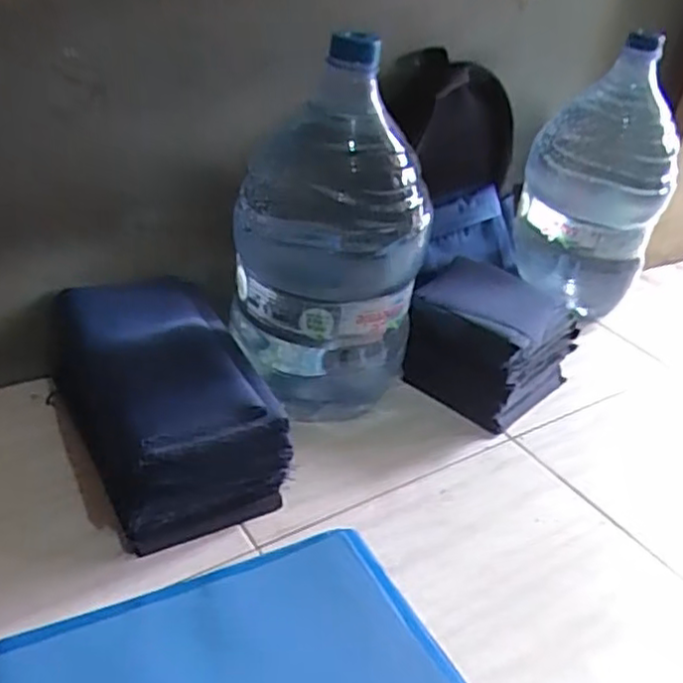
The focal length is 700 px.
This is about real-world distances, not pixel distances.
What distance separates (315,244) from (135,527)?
0.37 metres

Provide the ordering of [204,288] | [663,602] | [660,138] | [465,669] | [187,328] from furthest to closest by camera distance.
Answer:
[660,138] → [204,288] → [187,328] → [663,602] → [465,669]

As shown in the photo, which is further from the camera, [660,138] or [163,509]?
[660,138]

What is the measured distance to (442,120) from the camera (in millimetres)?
1006

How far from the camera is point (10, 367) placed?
0.88m

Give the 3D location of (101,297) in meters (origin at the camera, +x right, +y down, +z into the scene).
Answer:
(-0.302, -0.056, 0.886)

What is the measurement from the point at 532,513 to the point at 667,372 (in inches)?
18.29

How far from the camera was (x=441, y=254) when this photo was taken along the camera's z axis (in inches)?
43.76

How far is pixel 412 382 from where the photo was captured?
3.408 ft

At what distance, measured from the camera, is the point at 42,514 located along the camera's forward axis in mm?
762

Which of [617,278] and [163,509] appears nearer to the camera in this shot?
[163,509]

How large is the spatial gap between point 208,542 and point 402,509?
0.23m

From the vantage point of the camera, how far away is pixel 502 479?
0.90 meters

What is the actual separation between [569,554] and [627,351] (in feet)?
1.59

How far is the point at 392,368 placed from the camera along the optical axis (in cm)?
95.8

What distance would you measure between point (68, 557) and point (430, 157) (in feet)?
2.43

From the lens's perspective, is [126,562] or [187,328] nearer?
[126,562]

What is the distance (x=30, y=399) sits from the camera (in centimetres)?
90.2

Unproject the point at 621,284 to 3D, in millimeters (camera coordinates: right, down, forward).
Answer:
(493, -100, 1237)

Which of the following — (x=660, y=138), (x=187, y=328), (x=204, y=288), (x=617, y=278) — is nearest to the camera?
(x=187, y=328)

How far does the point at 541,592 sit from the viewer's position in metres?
0.76

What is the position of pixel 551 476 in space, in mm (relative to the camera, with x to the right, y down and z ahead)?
(275, 176, 921)

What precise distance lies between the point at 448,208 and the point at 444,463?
1.378 feet
